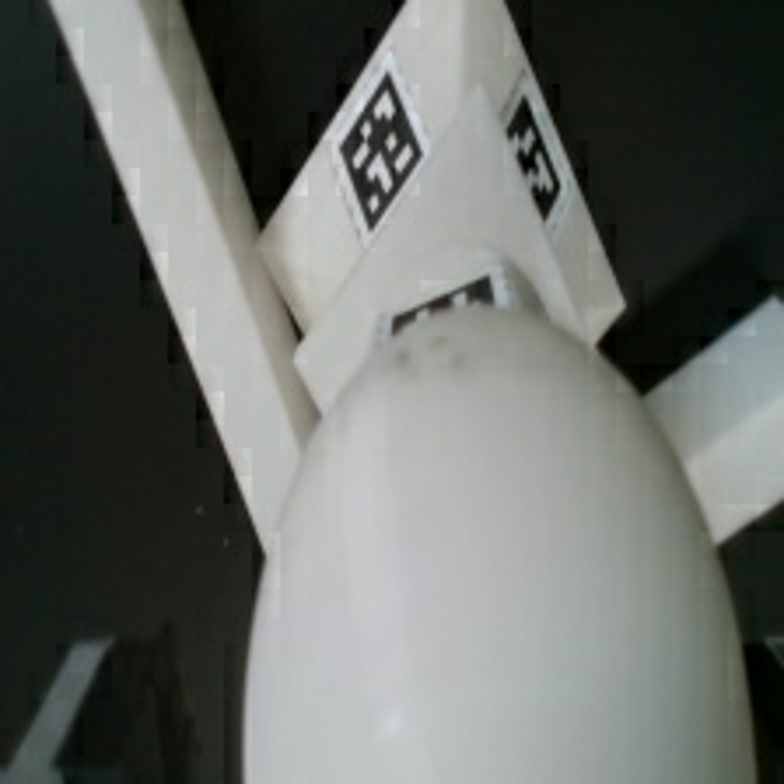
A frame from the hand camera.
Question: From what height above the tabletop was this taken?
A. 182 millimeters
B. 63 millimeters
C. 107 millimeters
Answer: A. 182 millimeters

